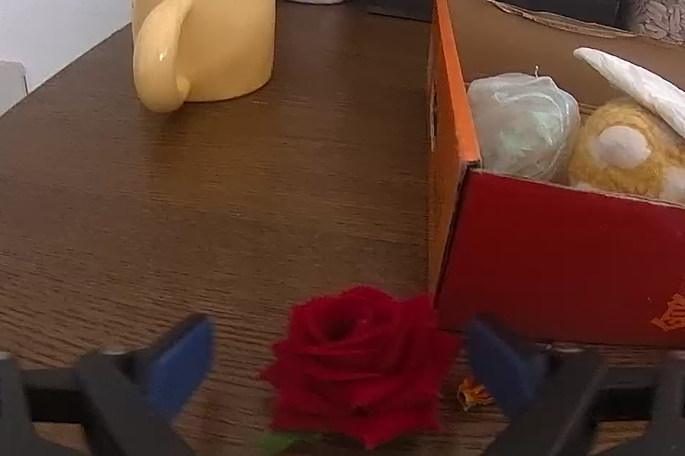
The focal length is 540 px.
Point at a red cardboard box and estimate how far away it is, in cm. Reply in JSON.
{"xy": [619, 265], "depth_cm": 16.0}
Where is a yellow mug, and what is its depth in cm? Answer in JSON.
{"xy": [202, 34], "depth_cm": 29.9}
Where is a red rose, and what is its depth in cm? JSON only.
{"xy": [361, 363], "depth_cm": 14.0}
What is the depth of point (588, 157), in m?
0.233
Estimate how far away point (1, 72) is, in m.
0.761
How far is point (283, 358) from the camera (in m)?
0.149
